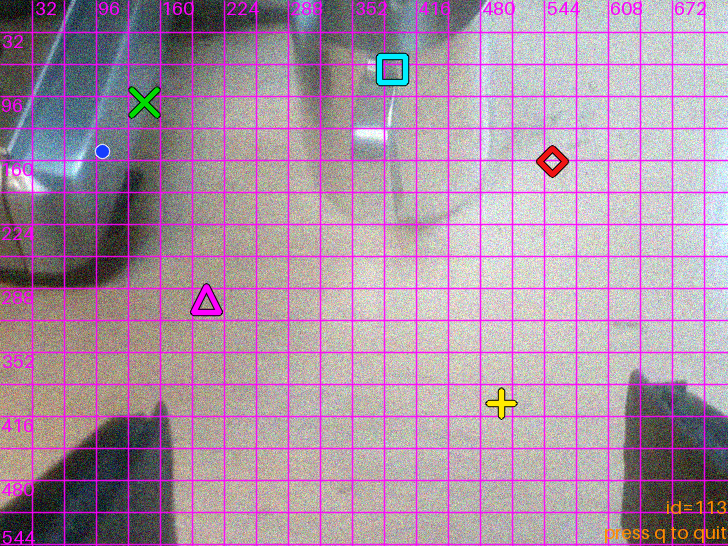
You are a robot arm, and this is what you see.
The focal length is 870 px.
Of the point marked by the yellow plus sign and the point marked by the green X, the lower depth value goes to the point marked by the yellow plus sign.
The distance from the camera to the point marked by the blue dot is 33.1 cm.
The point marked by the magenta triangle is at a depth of 33.7 cm.
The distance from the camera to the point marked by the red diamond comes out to 36.7 cm.
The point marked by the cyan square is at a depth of 28.8 cm.
